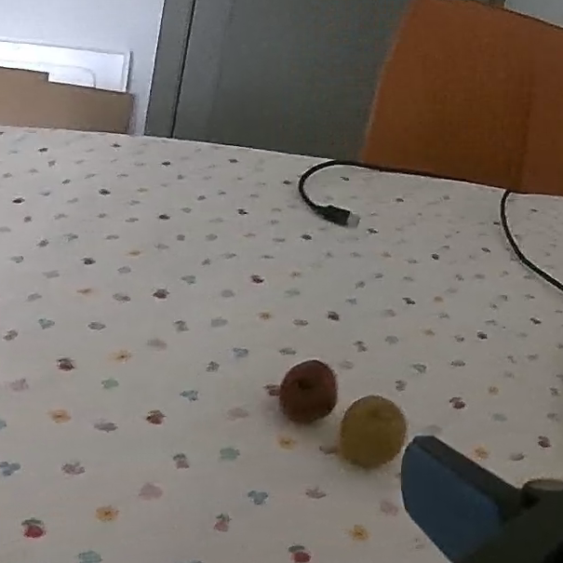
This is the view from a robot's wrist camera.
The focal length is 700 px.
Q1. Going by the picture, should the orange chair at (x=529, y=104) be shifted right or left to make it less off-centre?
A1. left

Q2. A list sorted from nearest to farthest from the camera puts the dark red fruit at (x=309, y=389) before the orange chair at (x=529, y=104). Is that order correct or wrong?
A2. correct

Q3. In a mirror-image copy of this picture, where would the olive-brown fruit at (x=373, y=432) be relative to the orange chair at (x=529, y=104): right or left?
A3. right

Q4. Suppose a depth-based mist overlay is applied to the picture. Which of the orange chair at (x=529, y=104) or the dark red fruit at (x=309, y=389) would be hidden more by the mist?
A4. the orange chair

